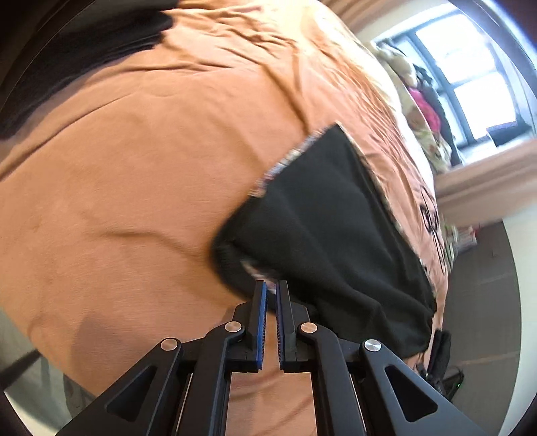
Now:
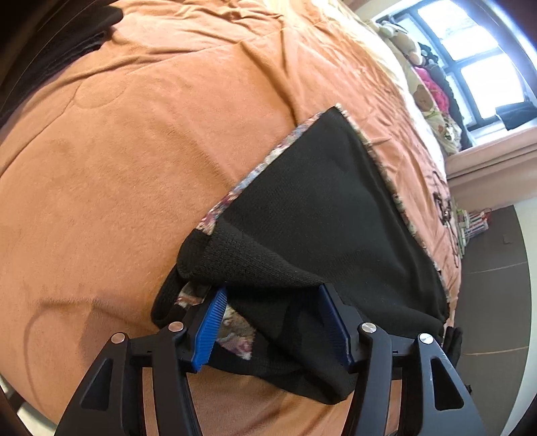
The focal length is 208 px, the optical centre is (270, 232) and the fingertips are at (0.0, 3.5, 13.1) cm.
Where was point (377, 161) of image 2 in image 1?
[369, 169]
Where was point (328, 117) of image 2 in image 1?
[331, 131]
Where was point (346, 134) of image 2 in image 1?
[345, 145]
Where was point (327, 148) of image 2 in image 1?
[330, 154]
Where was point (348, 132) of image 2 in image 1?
[346, 144]
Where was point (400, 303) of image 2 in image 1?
[391, 285]
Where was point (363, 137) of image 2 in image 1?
[357, 149]
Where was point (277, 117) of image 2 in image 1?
[293, 128]
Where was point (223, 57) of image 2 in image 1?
[252, 76]
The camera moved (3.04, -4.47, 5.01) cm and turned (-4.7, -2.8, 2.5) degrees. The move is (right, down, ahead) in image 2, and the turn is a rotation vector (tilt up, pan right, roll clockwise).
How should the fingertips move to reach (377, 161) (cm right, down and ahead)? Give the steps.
Same point in image 1: (369, 169)
Lens distortion: noticeable, but triangulation still works here
Corrected for the turn = (369, 169) rotated by (4.7, 2.8, -2.5) degrees = (382, 143)
Disparity in y = 143 - 161 = -18 px
Pixels from centre = 143 - 232 = -89 px
Depth = (focal length × move down - pixels from centre × move ahead) / disparity = (208 × (-4.47) - (-89) × 5.01) / (-18) = (-929.76 - (-445.89)) / (-18) = -483.87 / (-18) = 26.9 cm
Right of the camera ≈ 16.2 cm
Down from the camera ≈ -10.7 cm
From the fingertips = (right, down, depth) - fingertips = (16.2, -10.7, 26.9) - (0.0, 3.5, 13.1) = (16.2, -14.2, 13.8) cm
If I closed now, would that point be between the fingertips? no
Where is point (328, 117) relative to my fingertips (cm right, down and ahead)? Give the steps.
Same point in image 1: (331, 131)
Lens distortion: noticeable, but triangulation still works here
Corrected for the turn = (331, 131) rotated by (4.7, 2.8, -2.5) degrees = (340, 104)
Disparity in y = 104 - 117 = -13 px
Pixels from centre = 104 - 232 = -128 px
Depth = (focal length × move down - pixels from centre × move ahead) / disparity = (208 × (-4.47) - (-128) × 5.01) / (-13) = (-929.76 - (-641.28)) / (-13) = -288.48 / (-13) = 22.2 cm
Right of the camera ≈ 7.3 cm
Down from the camera ≈ -14.4 cm
From the fingertips = (right, down, depth) - fingertips = (7.3, -14.4, 22.2) - (0.0, 3.5, 13.1) = (7.3, -17.9, 9.1) cm
If I closed now, would that point be between the fingertips? no
